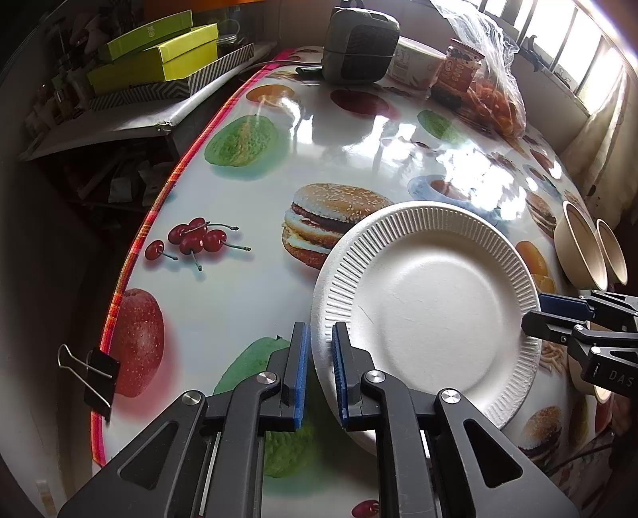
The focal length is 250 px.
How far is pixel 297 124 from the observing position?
235mm

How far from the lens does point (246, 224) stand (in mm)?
176

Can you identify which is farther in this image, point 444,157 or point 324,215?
point 444,157

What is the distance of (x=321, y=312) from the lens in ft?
0.429

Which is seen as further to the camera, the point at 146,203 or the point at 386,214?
the point at 146,203

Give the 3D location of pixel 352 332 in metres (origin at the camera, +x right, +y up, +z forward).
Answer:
(0.020, -0.037, 0.136)

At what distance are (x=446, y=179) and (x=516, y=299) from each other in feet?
0.478

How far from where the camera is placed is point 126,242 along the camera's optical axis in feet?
2.243

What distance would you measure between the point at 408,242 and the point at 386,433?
0.433 feet

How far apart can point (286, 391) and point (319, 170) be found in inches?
7.26

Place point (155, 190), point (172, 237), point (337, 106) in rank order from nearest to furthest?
point (172, 237) < point (337, 106) < point (155, 190)

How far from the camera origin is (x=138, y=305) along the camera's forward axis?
0.142 metres

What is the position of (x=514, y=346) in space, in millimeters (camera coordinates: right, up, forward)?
(146, -59, 131)

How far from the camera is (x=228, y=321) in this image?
14.6 centimetres

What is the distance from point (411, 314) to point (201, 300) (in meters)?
0.136

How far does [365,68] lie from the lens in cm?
27.2

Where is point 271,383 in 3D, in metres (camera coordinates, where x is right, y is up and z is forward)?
(-0.015, -0.039, 0.075)

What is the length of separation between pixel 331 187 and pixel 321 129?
9.1cm

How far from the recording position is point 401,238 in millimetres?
159

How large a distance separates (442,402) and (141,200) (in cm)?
67.5

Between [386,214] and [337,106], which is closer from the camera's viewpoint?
[386,214]

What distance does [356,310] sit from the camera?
141mm

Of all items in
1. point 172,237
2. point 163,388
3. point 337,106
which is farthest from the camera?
point 337,106
